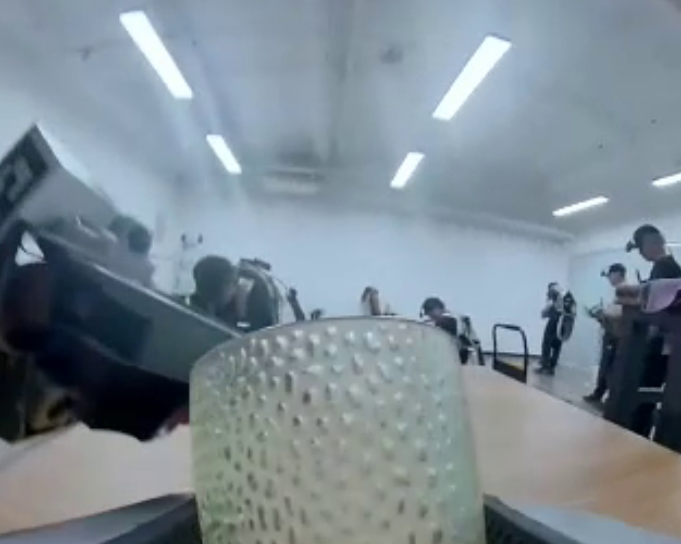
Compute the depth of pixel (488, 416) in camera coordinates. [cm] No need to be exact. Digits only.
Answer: 50
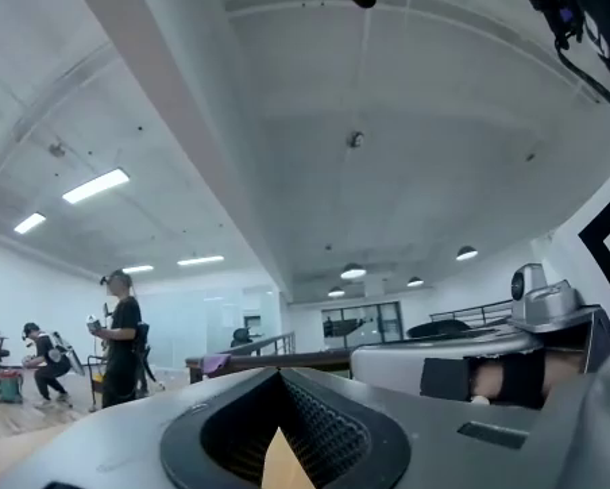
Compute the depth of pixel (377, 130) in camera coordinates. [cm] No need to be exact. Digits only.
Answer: 284
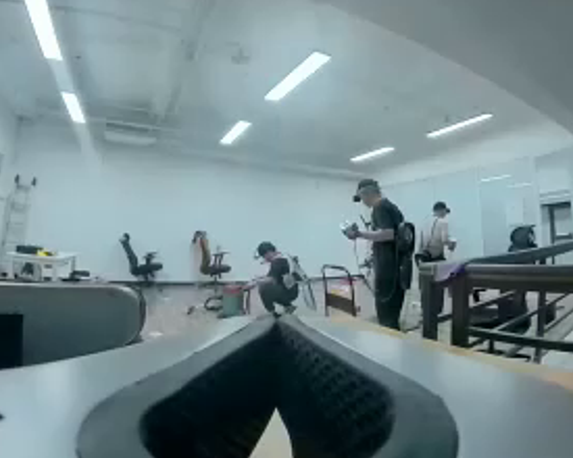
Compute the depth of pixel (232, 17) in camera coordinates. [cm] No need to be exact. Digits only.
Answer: 301
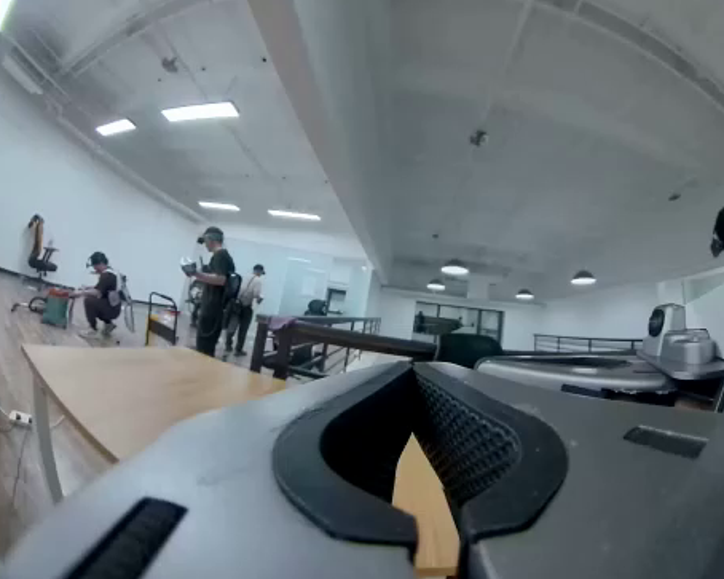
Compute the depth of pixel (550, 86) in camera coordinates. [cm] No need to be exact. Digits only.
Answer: 150
